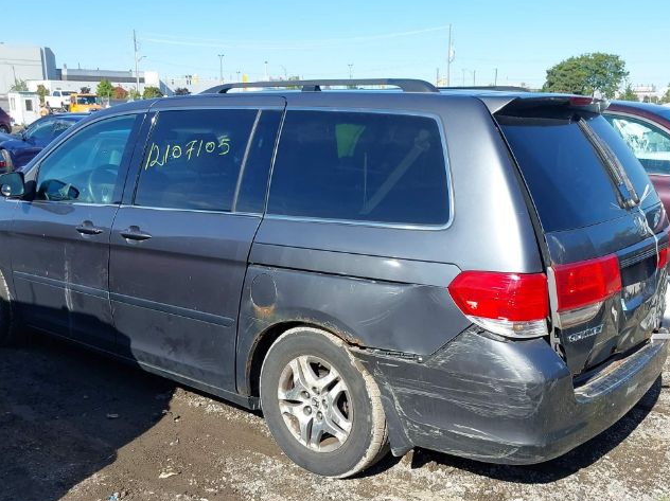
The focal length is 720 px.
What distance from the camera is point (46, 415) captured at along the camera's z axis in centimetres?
453

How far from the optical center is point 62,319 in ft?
16.6

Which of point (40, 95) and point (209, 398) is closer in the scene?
point (209, 398)

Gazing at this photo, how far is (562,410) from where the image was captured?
3.03m

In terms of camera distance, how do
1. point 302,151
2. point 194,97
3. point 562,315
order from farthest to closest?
point 194,97, point 302,151, point 562,315

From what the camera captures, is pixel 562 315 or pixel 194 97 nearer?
pixel 562 315

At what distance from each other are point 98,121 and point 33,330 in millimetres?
1755

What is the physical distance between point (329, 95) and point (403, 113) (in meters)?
0.53

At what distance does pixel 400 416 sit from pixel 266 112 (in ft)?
5.95

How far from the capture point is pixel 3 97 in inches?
3021

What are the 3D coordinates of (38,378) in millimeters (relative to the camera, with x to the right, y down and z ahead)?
(-2082, 904, 5138)

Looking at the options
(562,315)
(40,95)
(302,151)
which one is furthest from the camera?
(40,95)

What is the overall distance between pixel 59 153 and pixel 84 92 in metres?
63.9

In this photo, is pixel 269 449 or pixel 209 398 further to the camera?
pixel 209 398

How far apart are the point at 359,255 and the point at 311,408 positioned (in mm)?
892

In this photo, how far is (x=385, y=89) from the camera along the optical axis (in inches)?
151

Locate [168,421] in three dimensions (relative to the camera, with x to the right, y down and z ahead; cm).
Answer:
(-102, 105, 445)

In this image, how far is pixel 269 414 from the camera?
3.86m

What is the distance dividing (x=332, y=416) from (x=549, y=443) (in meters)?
1.09

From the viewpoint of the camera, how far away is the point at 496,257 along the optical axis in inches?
117

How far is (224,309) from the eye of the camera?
3.93m

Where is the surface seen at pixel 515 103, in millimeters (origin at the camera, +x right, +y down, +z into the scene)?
(827, -674, 3298)

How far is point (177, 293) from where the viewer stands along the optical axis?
164 inches
